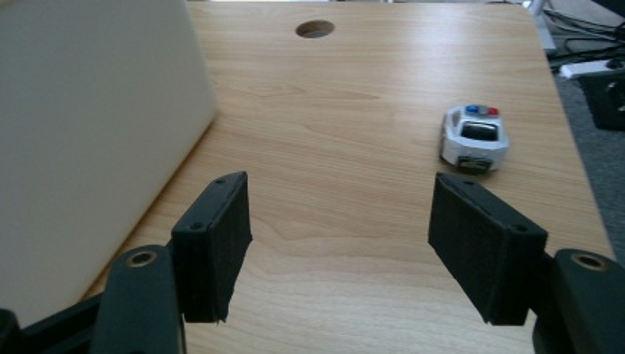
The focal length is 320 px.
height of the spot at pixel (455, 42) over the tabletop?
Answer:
about 0.0 cm
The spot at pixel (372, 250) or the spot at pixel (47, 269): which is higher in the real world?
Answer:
the spot at pixel (47, 269)
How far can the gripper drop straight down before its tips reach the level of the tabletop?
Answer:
about 9.2 cm
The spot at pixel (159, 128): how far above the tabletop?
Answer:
about 4.7 cm
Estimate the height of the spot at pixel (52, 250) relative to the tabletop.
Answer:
about 4.7 cm
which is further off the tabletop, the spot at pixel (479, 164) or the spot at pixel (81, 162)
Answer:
the spot at pixel (81, 162)
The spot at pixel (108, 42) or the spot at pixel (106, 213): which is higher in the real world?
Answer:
the spot at pixel (108, 42)
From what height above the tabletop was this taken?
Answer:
about 18.3 cm
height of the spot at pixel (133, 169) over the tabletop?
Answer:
about 4.2 cm
